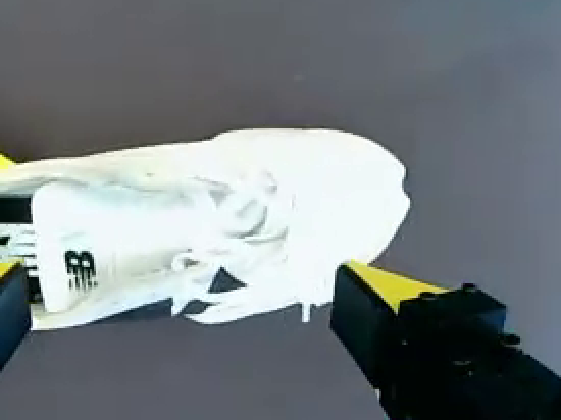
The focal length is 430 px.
**Question:** How far off is point <443, 331> from whoever took this picture?
[A] 8.0 centimeters [B] 16.2 centimeters
**Answer:** A

**Question:** In this picture, how far from the camera is point <492, 82>?
[A] 19.6 centimeters [B] 34.7 centimeters [C] 61.4 centimeters
**Answer:** B

**Question:** What's the depth to point <309, 145>?
[A] 21.9 centimeters [B] 13.4 centimeters [C] 8.2 centimeters
**Answer:** A

**Question:** Which sits closer to the camera, point <103, 278> or point <460, 113>, in this frame?
[A] point <103, 278> [B] point <460, 113>
**Answer:** A

**Question:** At what distance from the camera does point <84, 178> appear?
[A] 10.0 centimeters [B] 15.1 centimeters
**Answer:** B

**Question:** Please determine how far apart point <84, 178> and point <460, 113> are.
[A] 61.7 centimeters [B] 128.4 centimeters [C] 29.7 centimeters
**Answer:** C

**Question:** How far back from the lens is point <184, 255>?
[A] 3.7 centimeters [B] 8.1 centimeters [C] 17.5 centimeters
**Answer:** C

